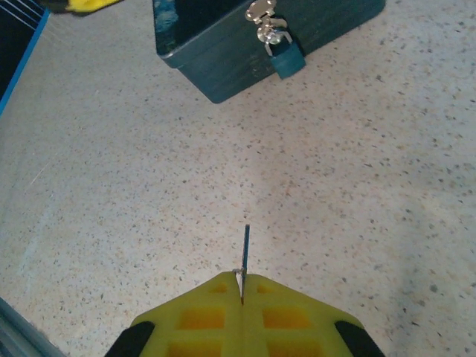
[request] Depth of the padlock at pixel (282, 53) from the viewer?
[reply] About 231 mm from the camera.
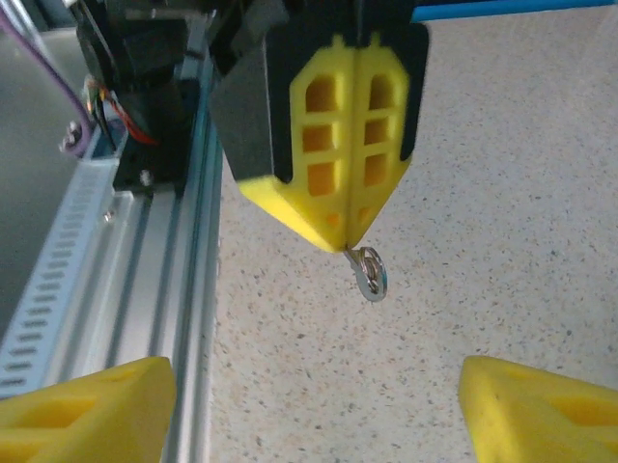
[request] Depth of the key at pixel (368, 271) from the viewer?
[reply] About 118 mm from the camera.
